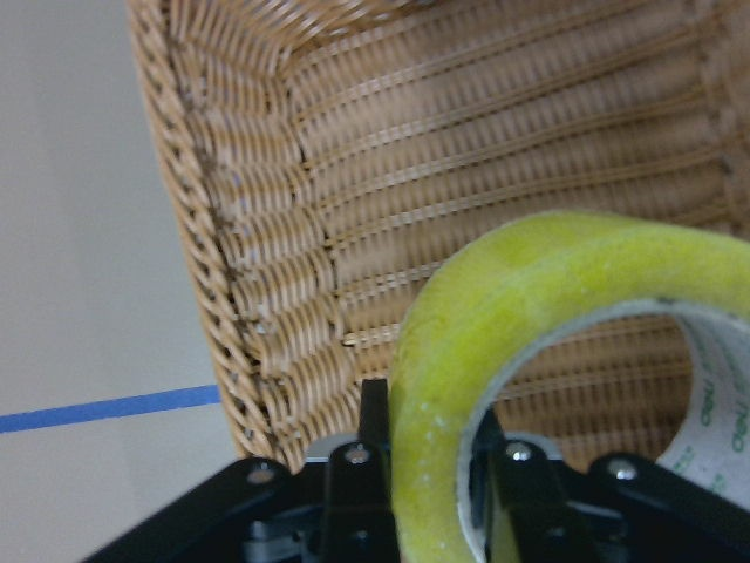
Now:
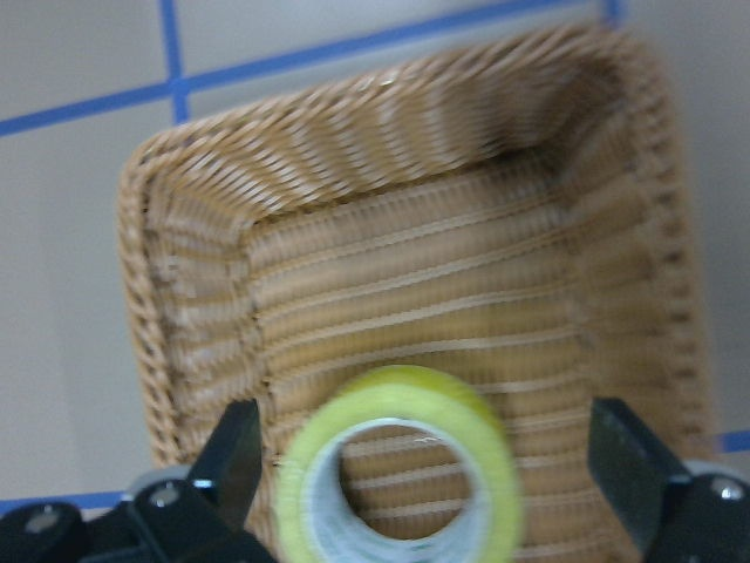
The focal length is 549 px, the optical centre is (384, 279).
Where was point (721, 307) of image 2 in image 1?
hidden
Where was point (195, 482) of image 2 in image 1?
on the gripper
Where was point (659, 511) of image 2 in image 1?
on the gripper
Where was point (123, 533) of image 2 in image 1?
on the gripper
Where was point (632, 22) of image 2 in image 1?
out of view
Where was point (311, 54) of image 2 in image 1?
out of view
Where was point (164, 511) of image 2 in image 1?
on the gripper
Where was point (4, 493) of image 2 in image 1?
out of view
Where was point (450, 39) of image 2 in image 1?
out of view
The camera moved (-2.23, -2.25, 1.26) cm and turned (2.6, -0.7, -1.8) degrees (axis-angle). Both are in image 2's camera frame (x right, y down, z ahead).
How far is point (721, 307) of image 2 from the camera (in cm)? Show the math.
Match in image 1: hidden, so can't triangulate
Estimated depth ≈ 28.5 cm
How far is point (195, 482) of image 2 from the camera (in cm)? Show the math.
Match in image 1: it moves with the camera, so can't triangulate
Estimated depth ≈ 10.7 cm
